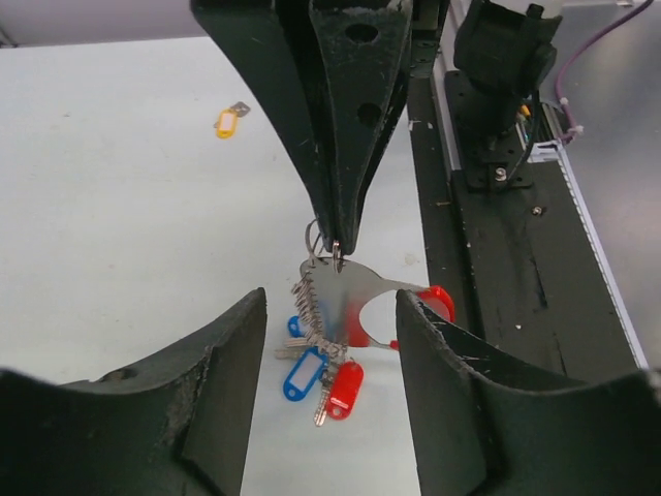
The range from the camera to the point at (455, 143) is 18 inches.
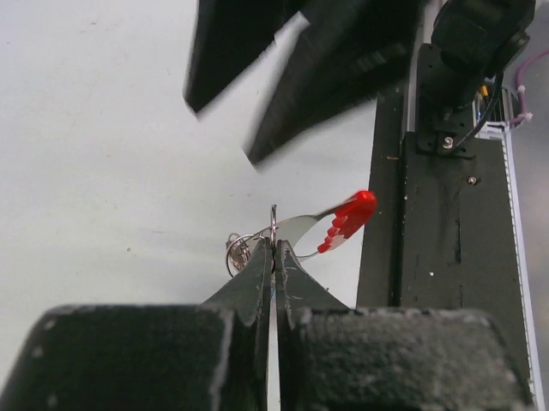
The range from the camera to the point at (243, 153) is 16 inches.
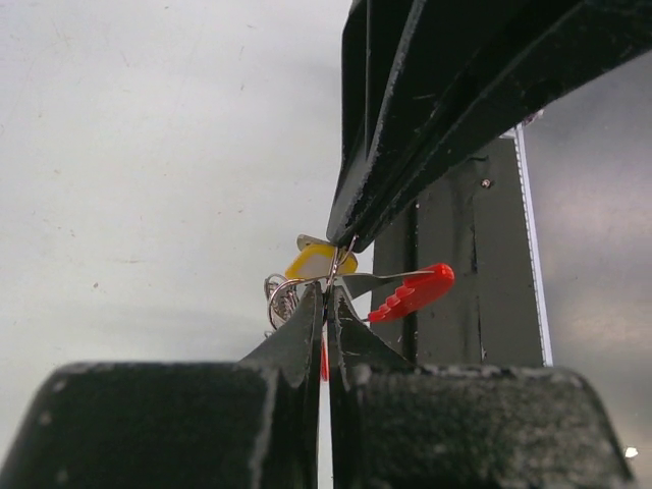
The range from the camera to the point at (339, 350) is 3 inches.
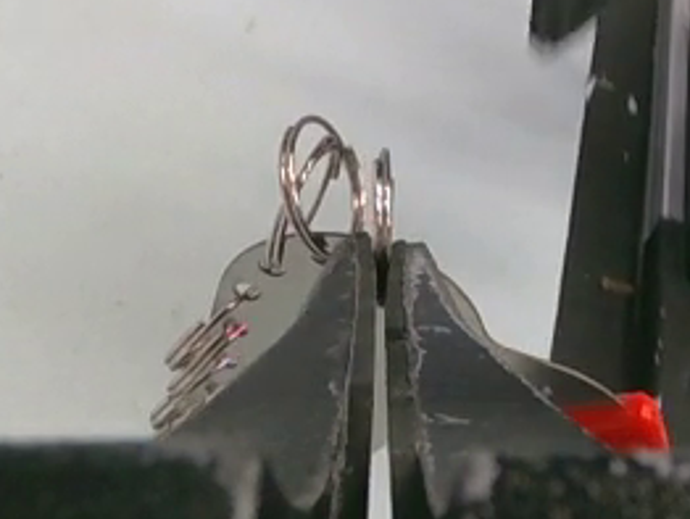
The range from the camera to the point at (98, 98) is 17 inches.
